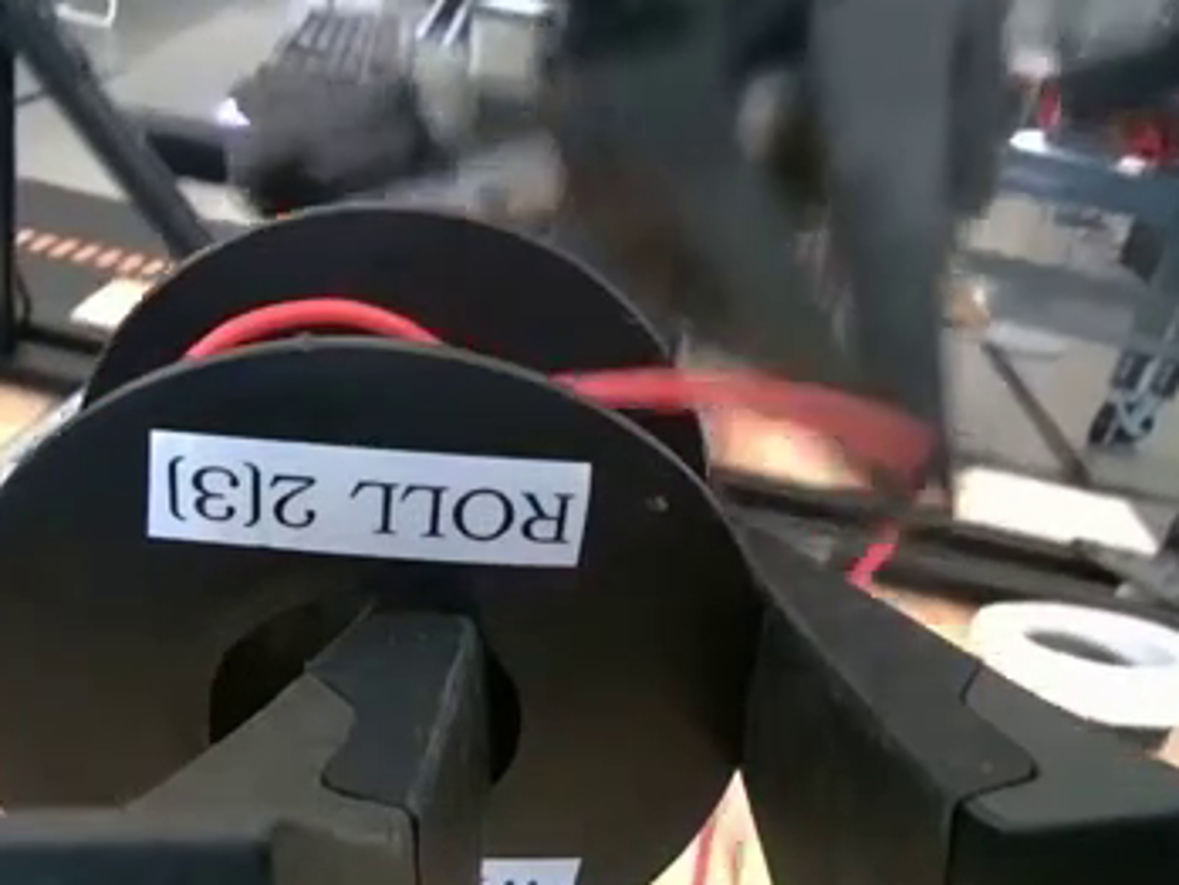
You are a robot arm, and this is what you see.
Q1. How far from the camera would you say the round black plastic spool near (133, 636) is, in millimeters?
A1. approx. 95 millimeters

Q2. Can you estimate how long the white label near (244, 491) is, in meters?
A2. approx. 0.036 meters

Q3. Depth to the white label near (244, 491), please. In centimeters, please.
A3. approx. 9.1 centimeters

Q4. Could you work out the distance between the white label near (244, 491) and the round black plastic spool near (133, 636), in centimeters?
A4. approx. 1.8 centimeters

